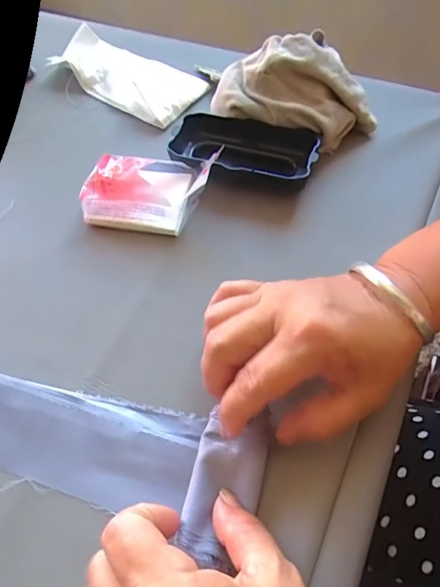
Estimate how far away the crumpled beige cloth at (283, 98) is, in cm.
35.3
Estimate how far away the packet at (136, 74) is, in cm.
42.2
